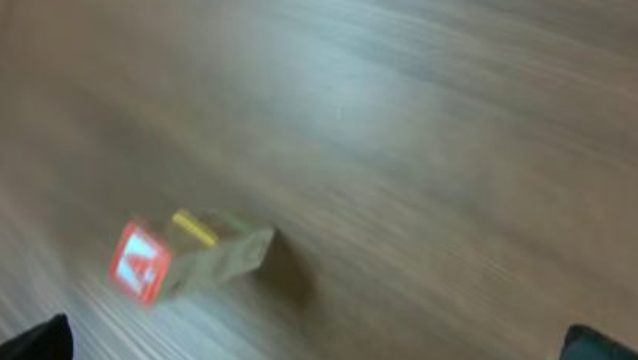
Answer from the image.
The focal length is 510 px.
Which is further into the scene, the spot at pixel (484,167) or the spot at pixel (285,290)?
the spot at pixel (285,290)
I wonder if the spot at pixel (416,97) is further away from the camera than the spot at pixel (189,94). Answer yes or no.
no
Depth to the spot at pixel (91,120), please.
Roughly 36.5cm.
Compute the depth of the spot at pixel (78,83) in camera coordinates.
The spot at pixel (78,83) sits about 37.0cm away.
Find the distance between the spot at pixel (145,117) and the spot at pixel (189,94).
I'd say 4.0cm.
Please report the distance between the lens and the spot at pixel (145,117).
About 34.3cm from the camera.
